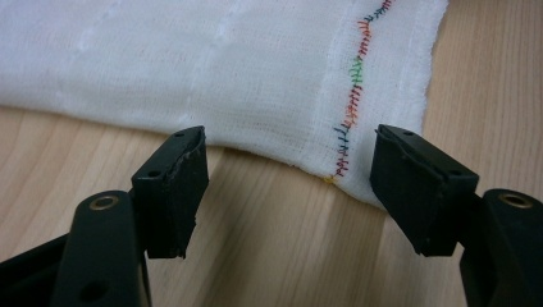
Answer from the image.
Estimate the depth separation of the surface at <205, 27> relative to the surface at <135, 244>. Answer in centimetres. Reply in plain English. -> Around 7.3cm, I think.
Quick one: depth of the surface at <37, 92>, in centimetres? Reply in plain English. -> Around 11.5cm.
Does the surface at <409, 210> sit beyond the 10cm mark from the camera? -> no
